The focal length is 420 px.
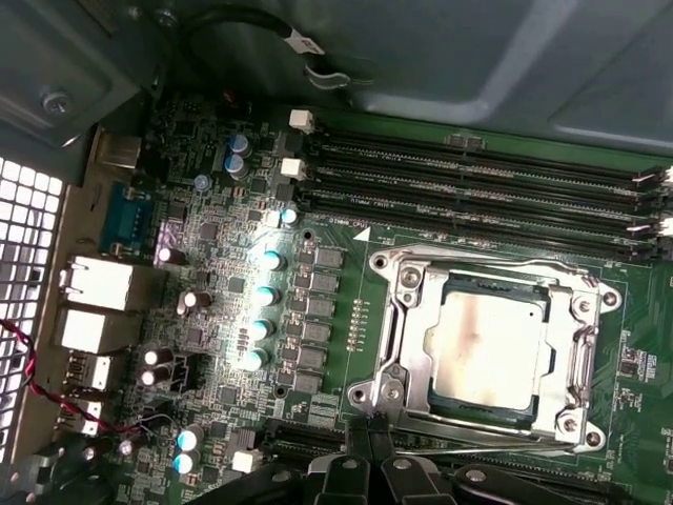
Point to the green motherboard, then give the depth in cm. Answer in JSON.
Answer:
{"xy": [210, 315], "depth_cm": 17.8}

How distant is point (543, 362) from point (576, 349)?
0.046ft

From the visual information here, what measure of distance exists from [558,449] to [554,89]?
0.445ft

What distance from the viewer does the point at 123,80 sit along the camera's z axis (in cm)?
13.0

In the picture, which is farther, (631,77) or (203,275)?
(203,275)

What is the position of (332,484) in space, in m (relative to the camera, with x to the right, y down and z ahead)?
(0.000, 0.049, 0.091)

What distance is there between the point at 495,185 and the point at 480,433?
3.97 inches

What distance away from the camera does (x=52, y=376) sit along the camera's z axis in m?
0.155

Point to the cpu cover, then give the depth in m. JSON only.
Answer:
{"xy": [573, 347], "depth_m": 0.162}

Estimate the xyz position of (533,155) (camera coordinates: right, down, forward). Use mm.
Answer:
(83, -43, 174)

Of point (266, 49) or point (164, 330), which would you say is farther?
point (164, 330)

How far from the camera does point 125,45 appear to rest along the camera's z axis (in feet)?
0.409

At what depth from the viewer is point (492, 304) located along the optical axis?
16.3 cm

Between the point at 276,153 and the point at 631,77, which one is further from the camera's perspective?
the point at 276,153

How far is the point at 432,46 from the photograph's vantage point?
0.136m

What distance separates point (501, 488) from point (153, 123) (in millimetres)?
186

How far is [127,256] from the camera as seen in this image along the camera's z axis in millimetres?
179

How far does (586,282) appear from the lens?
6.54 inches

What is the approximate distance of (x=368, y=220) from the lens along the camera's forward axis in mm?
177
